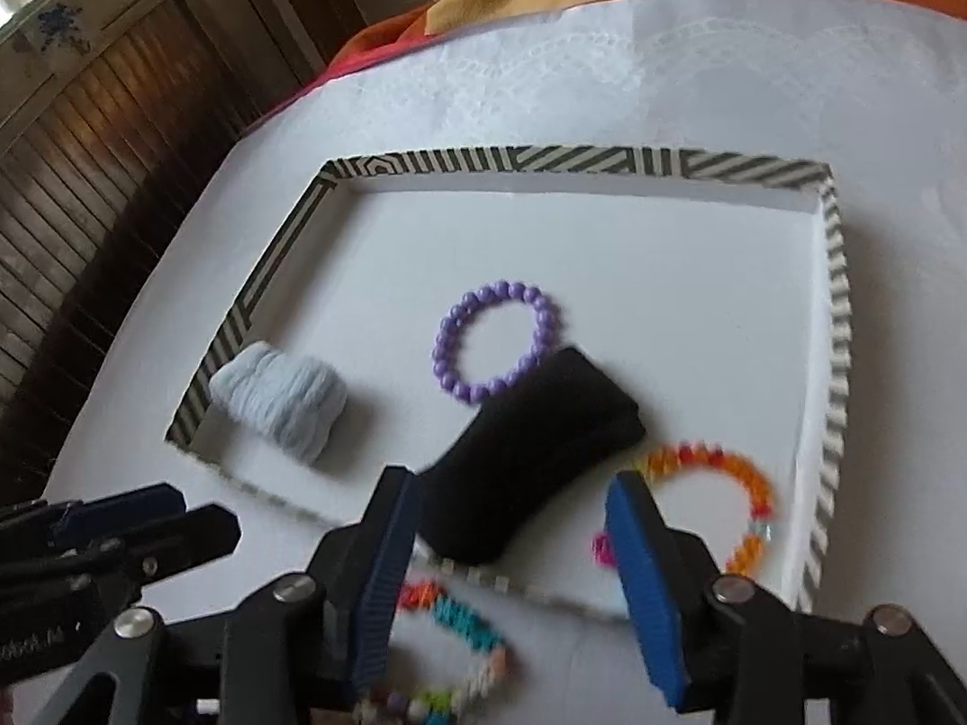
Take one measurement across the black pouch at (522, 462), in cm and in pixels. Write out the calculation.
Real size: about 4.8 cm
Endpoints: (479, 410), (552, 499)
Size in pixels = sqrt((552 - 479)^2 + (499 - 410)^2) = 115 px
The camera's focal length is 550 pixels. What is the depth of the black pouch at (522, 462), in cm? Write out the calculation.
Distance = focal length * real size / size in pixels = 550 * 4.8 / 115 = 23.0 cm
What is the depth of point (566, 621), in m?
0.20
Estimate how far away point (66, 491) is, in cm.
33.3
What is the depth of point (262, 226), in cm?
42.4
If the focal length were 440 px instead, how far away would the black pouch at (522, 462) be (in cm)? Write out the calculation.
Distance = focal length * real size / size in pixels = 440 * 4.8 / 115 = 18.4 cm
